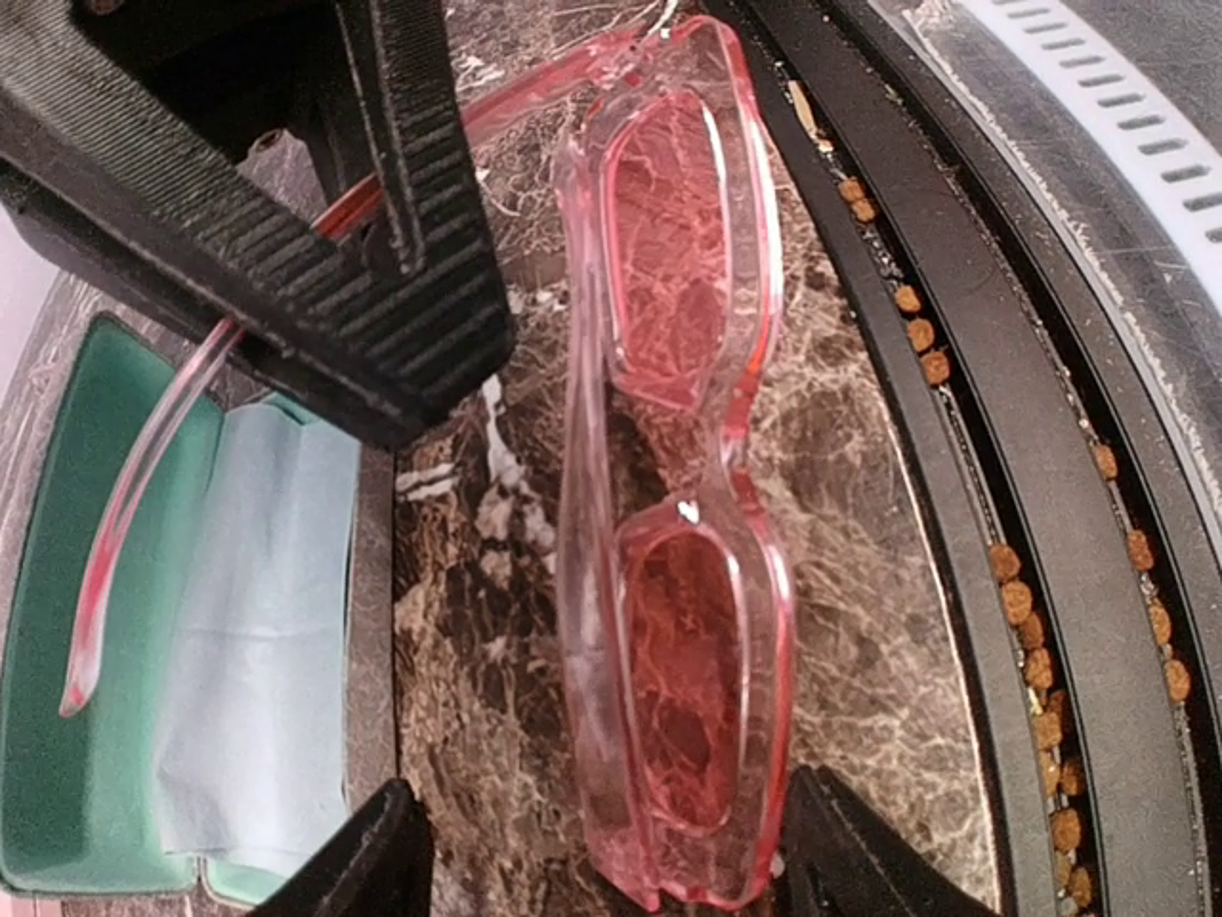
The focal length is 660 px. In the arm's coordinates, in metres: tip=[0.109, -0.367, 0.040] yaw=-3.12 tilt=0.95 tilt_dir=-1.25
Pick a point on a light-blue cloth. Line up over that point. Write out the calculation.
Light-blue cloth: at (249, 763)
Going straight down, the gripper lands at: (670, 799)
Error right in the picture ≈ -0.119 m
Error up in the picture ≈ 0.002 m
Picture right, in the arm's axes = (cos(yaw), sin(yaw)) = (cos(-3.12), sin(-3.12)) = (-1.000, -0.022)
Picture up, in the arm's axes = (-sin(yaw), cos(yaw)) = (0.022, -1.000)
Move = error right * picture right + error up * picture up = -0.119 * (-1.000, -0.022) + 0.002 * (0.022, -1.000) = (0.119, 0.001) m
Goal = tip + move = (0.109, -0.367) + (0.119, 0.001) = (0.228, -0.366) m
Distance to move = sqrt(0.119^2 + 0.001^2) = 0.119 m
Lined up before the move (within 0.02 m)? 0.119 >= 0.02, so no
